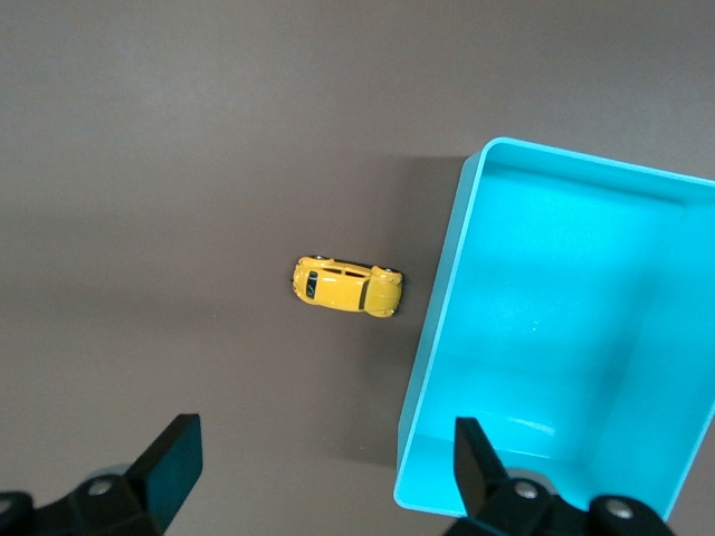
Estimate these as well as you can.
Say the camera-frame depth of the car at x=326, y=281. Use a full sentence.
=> The range from the camera to the car at x=326, y=281 is 0.403 m.
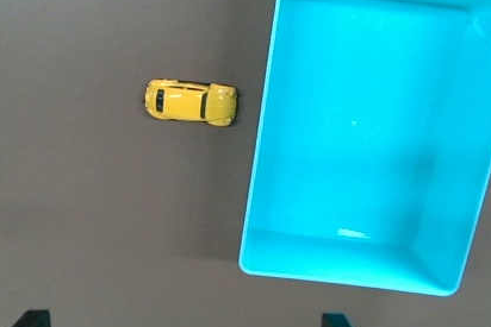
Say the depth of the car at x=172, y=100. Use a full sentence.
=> The range from the camera to the car at x=172, y=100 is 0.519 m.
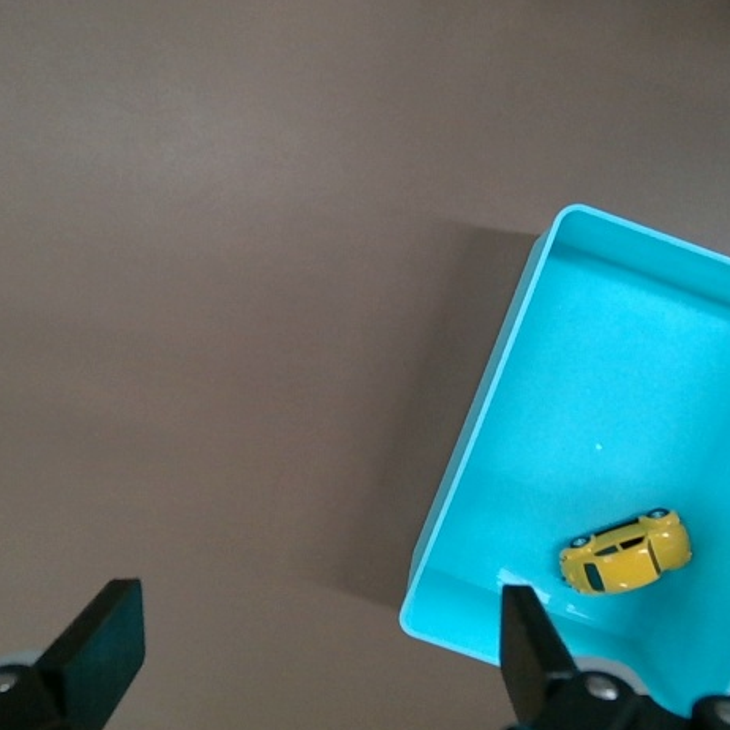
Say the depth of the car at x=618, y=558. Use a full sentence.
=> The range from the camera to the car at x=618, y=558 is 0.487 m.
